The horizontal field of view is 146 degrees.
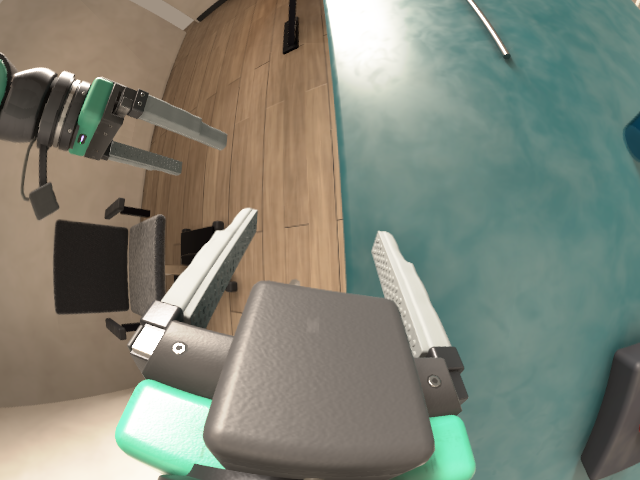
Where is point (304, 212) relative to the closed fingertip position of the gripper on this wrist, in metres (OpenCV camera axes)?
(-0.070, -0.122, 0.996)

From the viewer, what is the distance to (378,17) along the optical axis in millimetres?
247

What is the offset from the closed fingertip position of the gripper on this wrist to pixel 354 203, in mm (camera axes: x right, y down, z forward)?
(37, -31, 81)

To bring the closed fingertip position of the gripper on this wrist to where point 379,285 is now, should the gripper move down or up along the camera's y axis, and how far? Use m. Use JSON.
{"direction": "down", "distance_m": 0.049}

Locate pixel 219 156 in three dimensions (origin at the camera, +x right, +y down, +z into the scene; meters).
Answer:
(-0.675, -0.561, 1.535)

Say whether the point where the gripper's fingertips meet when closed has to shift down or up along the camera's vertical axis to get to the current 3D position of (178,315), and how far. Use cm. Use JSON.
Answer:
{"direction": "down", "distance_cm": 3.1}

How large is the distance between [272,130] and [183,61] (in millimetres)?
2326

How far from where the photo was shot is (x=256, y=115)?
1.398m

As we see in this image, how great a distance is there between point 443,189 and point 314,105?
1.192m

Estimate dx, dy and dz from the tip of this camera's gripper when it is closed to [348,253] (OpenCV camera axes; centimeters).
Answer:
(3.1, 2.0, 8.2)

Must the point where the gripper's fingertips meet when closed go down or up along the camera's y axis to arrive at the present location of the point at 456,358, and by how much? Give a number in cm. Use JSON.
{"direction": "down", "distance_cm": 4.8}

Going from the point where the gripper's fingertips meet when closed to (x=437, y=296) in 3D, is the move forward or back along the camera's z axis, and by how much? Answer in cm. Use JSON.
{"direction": "forward", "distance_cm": 3.5}

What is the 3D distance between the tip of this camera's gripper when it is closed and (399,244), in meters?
0.095

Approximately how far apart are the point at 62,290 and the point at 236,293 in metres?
1.048

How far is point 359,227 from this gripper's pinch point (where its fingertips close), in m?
0.087

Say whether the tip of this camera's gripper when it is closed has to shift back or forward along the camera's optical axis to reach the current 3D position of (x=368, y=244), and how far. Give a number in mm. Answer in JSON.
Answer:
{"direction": "forward", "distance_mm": 71}

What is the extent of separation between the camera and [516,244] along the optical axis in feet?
0.562

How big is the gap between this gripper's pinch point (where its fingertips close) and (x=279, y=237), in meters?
1.074

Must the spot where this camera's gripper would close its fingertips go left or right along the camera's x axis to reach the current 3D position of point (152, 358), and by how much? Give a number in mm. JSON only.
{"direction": "left", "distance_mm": 38}

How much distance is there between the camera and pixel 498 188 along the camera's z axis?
0.596ft
